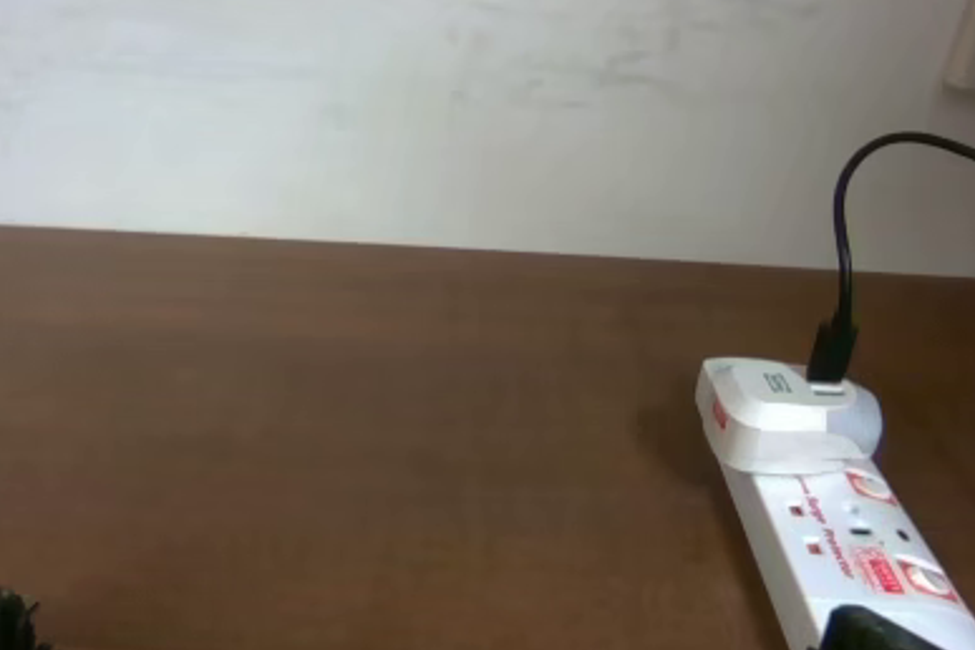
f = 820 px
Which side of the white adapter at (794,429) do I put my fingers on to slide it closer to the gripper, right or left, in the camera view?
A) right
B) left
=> A
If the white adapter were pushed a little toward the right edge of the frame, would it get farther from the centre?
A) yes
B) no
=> A
